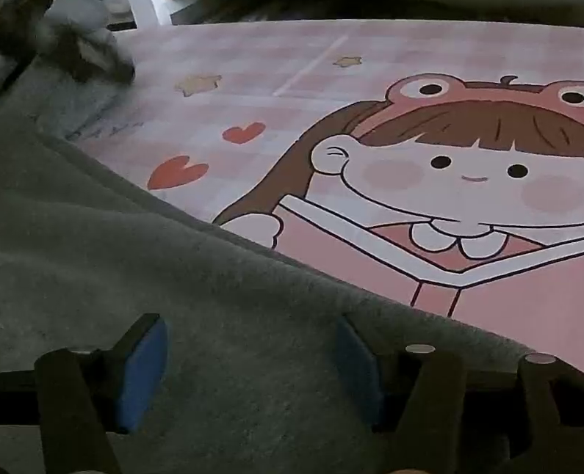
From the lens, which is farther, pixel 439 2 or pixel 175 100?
pixel 439 2

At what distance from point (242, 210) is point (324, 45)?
0.215 metres

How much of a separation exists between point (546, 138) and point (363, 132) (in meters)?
0.096

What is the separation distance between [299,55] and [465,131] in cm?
17.6

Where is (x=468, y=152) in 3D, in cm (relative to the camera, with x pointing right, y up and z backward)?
(8.5, 3.9, -25.2)

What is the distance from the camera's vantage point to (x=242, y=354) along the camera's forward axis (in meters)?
0.145

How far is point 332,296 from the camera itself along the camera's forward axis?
0.146 m

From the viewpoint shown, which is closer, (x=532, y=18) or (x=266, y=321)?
(x=266, y=321)

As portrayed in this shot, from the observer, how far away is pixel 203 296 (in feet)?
0.519

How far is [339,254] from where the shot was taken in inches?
8.42

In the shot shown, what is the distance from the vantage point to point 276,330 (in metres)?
0.147

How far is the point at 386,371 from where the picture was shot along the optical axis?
0.098m

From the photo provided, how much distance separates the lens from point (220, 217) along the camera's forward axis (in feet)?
0.816

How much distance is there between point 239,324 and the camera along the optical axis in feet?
0.493

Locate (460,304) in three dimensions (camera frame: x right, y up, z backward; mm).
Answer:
(58, -24, -181)

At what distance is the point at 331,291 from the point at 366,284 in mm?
54

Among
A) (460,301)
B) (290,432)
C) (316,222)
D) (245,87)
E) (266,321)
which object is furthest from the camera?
(245,87)
